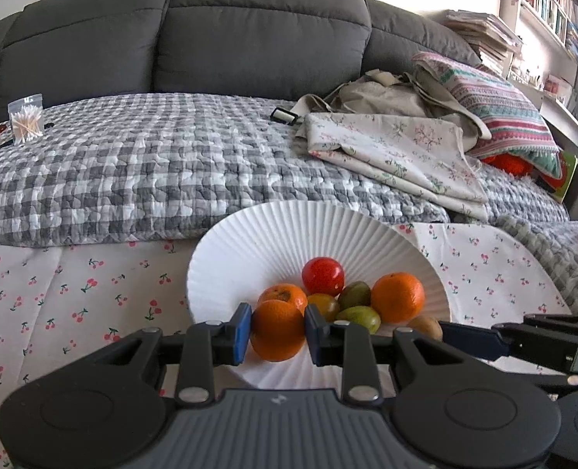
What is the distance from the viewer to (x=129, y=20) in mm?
529

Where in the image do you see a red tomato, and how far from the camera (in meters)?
(323, 276), 0.228 meters

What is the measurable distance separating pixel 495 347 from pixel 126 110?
64.7 cm

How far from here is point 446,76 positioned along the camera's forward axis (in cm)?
53.5

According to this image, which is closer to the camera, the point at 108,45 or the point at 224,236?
the point at 224,236

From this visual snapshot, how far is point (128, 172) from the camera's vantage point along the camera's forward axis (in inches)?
10.72

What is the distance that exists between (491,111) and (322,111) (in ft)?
1.267

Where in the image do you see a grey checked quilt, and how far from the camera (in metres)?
(146, 156), 0.291 metres

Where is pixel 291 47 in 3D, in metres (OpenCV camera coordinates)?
(0.011, -0.487, 0.636)

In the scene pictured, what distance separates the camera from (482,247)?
331 mm

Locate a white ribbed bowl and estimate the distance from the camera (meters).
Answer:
(266,237), 0.267 meters

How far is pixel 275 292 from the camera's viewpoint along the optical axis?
19.9 cm

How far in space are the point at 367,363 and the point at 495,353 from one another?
112 millimetres

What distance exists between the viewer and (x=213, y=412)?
0.171 ft

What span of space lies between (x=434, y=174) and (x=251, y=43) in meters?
0.552

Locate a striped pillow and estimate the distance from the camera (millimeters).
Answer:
(502, 110), 467 millimeters

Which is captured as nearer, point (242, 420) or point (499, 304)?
point (242, 420)

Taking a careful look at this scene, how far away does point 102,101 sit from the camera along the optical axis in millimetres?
519

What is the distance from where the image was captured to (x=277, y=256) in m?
0.263

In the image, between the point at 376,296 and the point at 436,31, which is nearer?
the point at 376,296

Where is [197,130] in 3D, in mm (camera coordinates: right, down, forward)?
(-125, -144, 365)
